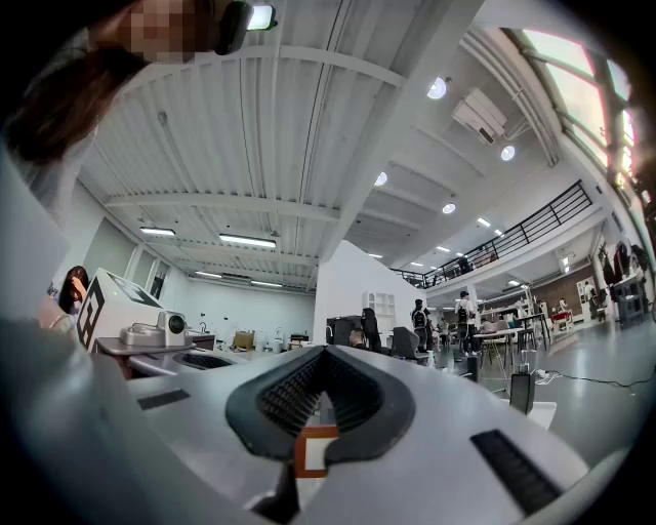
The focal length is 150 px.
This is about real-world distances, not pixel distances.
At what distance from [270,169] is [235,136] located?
59.7 centimetres

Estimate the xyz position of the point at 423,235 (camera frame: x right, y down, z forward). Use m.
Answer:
(5.023, -1.823, 7.249)

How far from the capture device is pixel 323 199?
2.27 m

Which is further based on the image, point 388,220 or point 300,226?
point 388,220

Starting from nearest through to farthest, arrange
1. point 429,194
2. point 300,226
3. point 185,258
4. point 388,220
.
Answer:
point 300,226 → point 185,258 → point 429,194 → point 388,220

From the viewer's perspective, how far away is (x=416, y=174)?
481.5cm

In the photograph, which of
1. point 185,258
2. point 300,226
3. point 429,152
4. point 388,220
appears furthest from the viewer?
point 388,220

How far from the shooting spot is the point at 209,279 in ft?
18.65

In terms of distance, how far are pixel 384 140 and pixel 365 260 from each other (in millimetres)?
3995

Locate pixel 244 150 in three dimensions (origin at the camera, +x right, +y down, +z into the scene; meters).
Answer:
(-1.017, -1.468, 1.482)

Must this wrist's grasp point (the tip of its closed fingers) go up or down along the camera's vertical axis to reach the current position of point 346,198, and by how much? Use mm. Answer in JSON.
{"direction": "up", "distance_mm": 1023}

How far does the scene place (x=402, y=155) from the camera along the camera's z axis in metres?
4.14

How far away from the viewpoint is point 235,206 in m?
2.11

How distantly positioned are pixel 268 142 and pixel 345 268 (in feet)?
12.00

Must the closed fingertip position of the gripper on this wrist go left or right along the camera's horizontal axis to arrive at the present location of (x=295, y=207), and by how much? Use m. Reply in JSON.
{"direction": "left", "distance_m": 0.488}

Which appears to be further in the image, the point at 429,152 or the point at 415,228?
the point at 415,228

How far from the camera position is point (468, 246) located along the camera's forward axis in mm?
6615

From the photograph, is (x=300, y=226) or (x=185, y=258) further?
(x=185, y=258)

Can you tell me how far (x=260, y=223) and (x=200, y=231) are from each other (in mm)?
1725

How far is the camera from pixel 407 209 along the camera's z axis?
641.5cm

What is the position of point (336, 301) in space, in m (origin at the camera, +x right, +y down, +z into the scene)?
(0.234, 0.826, 3.964)

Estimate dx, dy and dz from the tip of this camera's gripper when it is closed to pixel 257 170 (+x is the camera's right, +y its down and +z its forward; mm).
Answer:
(-932, -1391, 1666)

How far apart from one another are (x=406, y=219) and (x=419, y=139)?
3.92 meters

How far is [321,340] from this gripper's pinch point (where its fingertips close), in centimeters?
330.2

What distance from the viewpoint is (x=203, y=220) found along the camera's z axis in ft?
8.87

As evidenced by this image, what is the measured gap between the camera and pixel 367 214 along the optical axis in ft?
22.62

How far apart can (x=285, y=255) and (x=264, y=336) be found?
3.56 meters
